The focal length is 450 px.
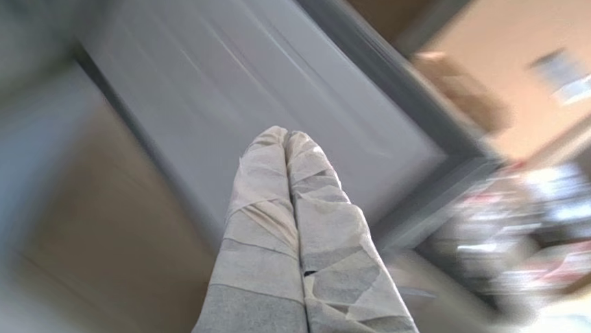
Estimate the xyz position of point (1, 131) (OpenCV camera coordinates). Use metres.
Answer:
(-0.492, -0.059, 0.694)

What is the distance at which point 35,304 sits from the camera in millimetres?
1247

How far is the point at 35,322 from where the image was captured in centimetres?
120.9

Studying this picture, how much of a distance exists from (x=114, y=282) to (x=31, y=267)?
0.277 metres

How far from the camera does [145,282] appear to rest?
157.6cm

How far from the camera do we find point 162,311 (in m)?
1.537

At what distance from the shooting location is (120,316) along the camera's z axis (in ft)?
4.612

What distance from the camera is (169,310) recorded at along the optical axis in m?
1.561

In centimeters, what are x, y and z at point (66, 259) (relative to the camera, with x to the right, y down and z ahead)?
(-77.6, 31.3, 142.7)

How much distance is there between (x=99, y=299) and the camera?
55.13 inches

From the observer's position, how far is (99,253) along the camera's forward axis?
1533mm

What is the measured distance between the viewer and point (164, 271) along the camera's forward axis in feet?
5.489

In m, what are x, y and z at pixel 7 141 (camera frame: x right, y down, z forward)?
(-0.513, -0.046, 0.740)
